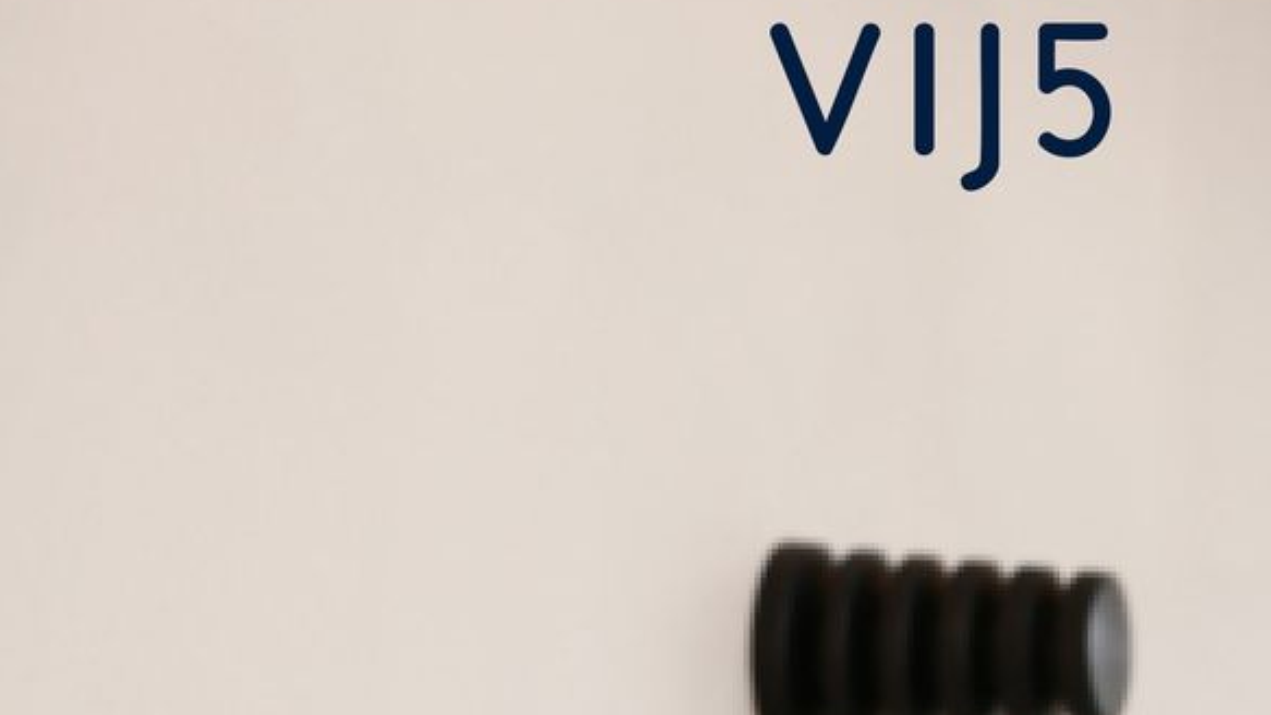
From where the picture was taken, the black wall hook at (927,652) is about 1.7 metres away.
